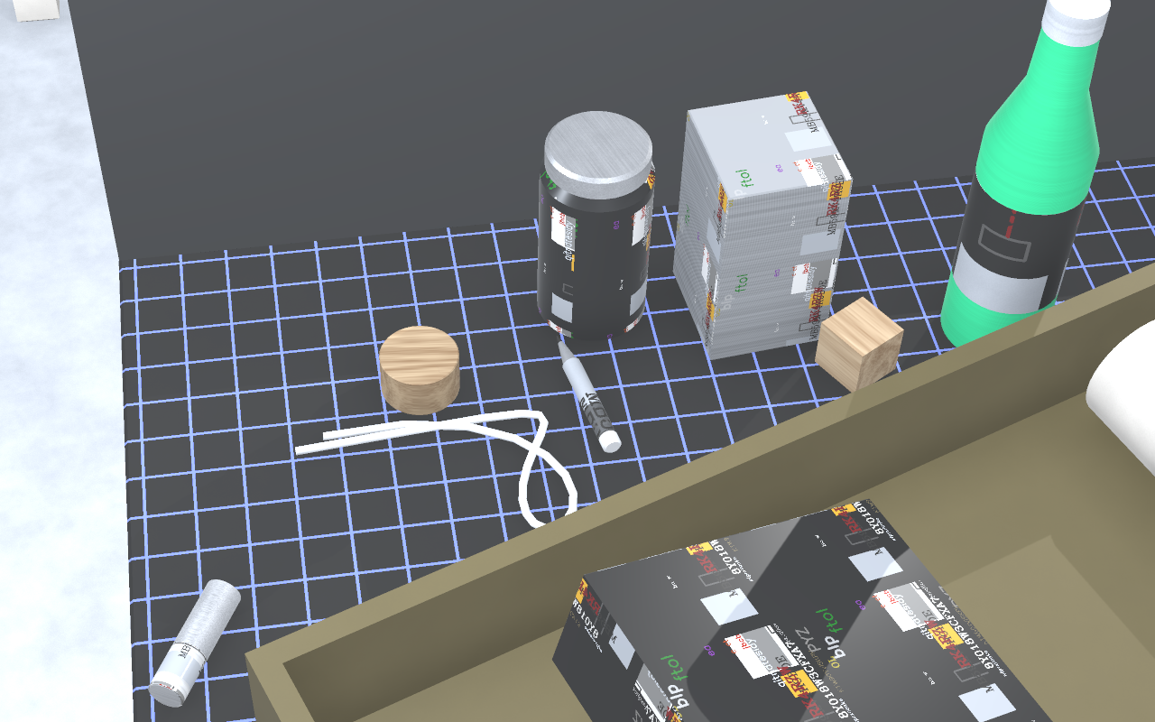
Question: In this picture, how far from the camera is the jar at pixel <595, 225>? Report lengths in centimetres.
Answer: Close to 106.1 cm.

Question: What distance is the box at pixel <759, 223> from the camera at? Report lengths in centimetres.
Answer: It's roughly 105.5 cm from the lens.

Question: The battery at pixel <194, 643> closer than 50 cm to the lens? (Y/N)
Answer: N

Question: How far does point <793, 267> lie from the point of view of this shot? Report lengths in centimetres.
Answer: It's 108.8 cm away.

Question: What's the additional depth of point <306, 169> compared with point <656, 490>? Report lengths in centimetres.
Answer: That's about 29.5 cm.

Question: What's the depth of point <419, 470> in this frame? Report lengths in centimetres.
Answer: 107.0 cm from the camera.

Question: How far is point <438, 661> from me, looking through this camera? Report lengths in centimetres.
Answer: Roughly 96.5 cm.

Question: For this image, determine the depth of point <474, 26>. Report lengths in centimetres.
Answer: Point <474, 26> sits about 120.4 cm away.

